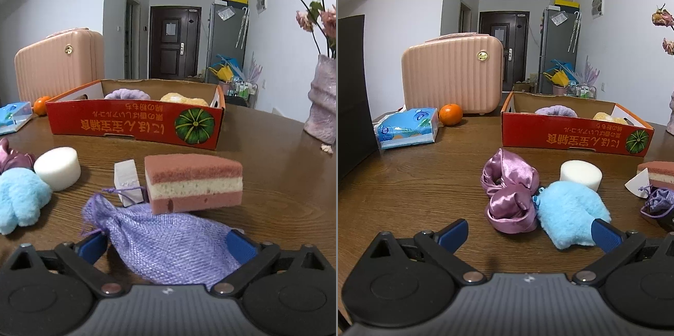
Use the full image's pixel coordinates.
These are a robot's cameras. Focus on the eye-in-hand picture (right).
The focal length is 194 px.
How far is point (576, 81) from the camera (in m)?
2.176
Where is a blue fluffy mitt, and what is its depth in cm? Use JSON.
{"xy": [570, 211], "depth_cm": 19.2}
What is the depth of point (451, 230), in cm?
11.1
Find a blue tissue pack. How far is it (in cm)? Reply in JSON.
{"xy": [407, 128], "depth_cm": 33.7}
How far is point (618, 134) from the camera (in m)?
0.358
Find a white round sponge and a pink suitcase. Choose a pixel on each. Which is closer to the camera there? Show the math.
White round sponge: pixel (580, 174), depth ≈ 25.4 cm
Pink suitcase: pixel (453, 78), depth ≈ 45.4 cm
Compare the depths: 25.4 < 45.4
Closer to the camera: white round sponge
